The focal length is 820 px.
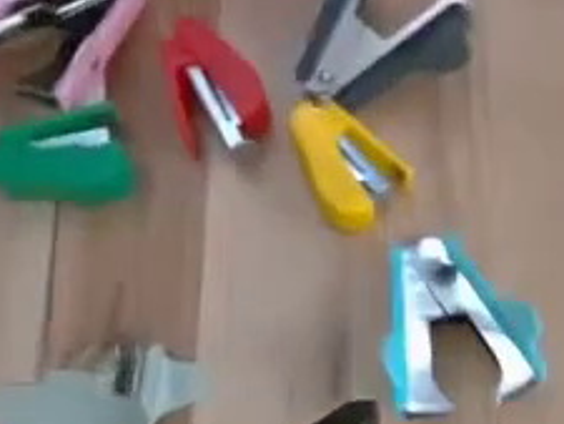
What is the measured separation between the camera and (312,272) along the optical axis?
0.249m

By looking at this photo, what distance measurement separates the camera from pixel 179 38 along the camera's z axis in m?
0.265

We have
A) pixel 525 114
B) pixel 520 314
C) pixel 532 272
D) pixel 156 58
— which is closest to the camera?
pixel 520 314

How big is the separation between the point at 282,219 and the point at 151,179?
42mm

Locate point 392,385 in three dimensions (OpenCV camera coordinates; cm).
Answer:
(3.2, 5.0, 23.3)

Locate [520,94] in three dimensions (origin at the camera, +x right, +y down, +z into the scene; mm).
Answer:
(78, -40, 264)

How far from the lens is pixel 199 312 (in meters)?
0.249

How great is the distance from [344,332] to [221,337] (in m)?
0.035

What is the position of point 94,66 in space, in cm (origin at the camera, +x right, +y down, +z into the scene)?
(-5.3, -4.2, 26.8)

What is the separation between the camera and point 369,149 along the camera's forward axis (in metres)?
0.248

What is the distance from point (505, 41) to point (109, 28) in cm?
12.5

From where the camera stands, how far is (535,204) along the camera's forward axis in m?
0.249

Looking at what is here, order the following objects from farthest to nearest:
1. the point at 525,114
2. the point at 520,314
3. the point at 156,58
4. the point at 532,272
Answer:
the point at 156,58 → the point at 525,114 → the point at 532,272 → the point at 520,314

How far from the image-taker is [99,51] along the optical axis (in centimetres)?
26.9

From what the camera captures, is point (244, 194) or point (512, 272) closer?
point (512, 272)

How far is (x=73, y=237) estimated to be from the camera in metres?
0.263

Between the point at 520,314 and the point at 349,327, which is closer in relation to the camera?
the point at 520,314

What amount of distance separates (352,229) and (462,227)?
34mm

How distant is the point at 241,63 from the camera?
26.0 cm

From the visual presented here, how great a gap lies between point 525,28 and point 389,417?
140 mm

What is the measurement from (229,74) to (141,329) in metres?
0.080

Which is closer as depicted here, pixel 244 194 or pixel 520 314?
pixel 520 314

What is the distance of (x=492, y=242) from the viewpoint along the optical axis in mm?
246
